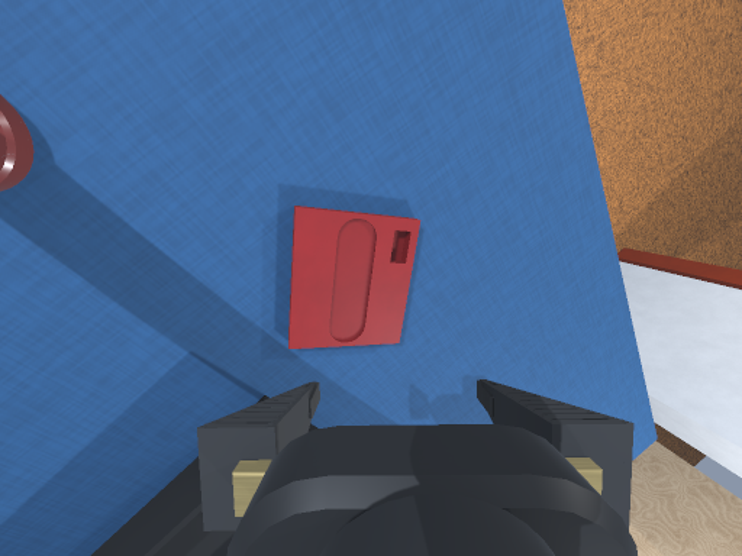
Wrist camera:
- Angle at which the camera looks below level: 64°
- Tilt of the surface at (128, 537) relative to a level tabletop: 90°
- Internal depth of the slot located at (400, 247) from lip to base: 0.014 m
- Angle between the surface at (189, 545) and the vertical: 90°
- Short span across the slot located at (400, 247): 0.021 m
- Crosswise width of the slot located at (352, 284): 0.045 m
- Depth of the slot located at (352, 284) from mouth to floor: 0.004 m
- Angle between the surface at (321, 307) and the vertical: 90°
